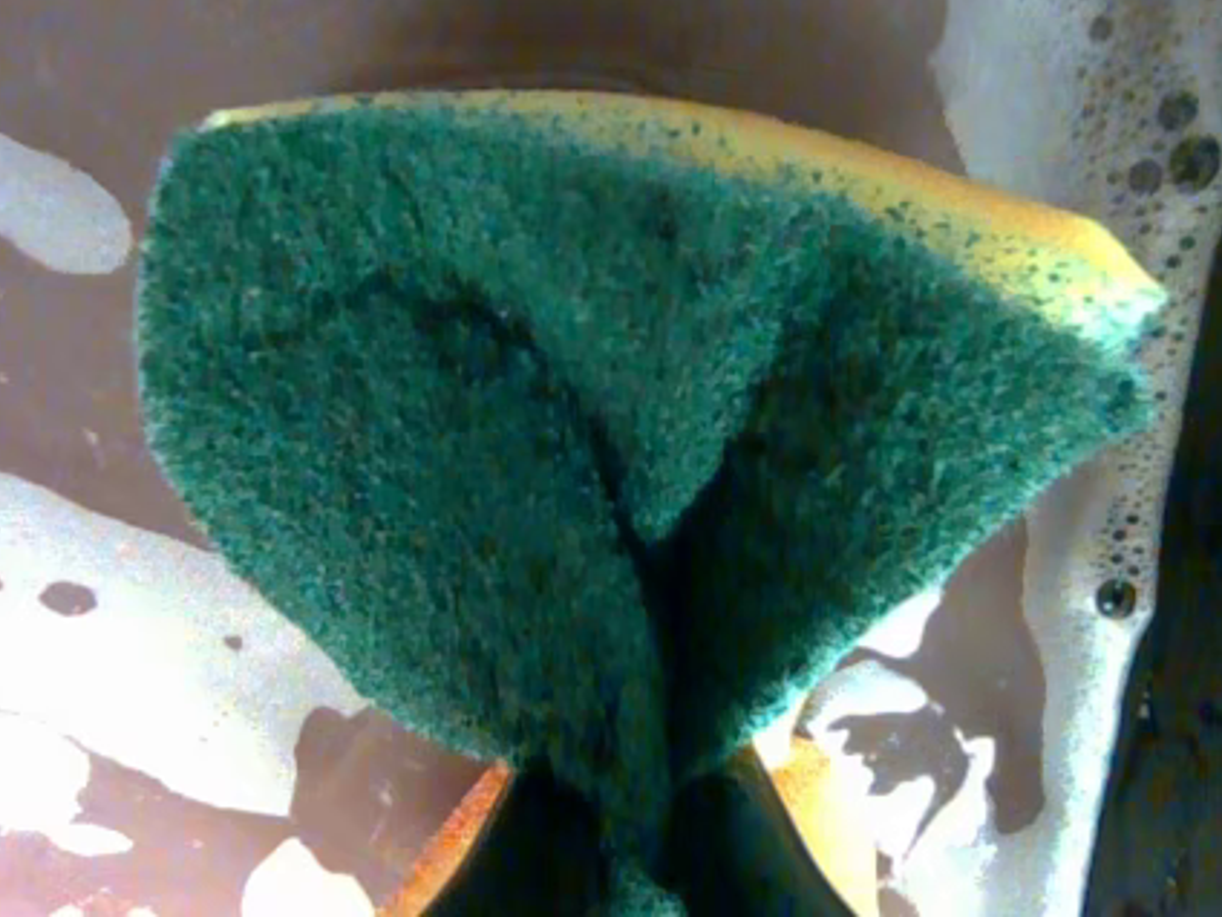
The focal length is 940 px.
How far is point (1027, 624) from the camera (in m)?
0.11
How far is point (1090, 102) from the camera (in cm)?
9.2
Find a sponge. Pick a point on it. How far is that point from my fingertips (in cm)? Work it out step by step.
Where the fingertips would meet: pixel (641, 732), depth: about 9.5 cm
Sponge: pixel (623, 370), depth: about 7.4 cm
Forward = object depth - fingertip depth = 7.4 - 9.5 = -2.1 cm
Right of the fingertips: about -0.1 cm
Down from the fingertips: about -3.6 cm
Straight-line distance = sqrt(forward^2 + right^2 + down^2) = sqrt((-2.1)^2 + (-0.1)^2 + (-3.6)^2) = 4.2 cm
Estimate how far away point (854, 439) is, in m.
0.07
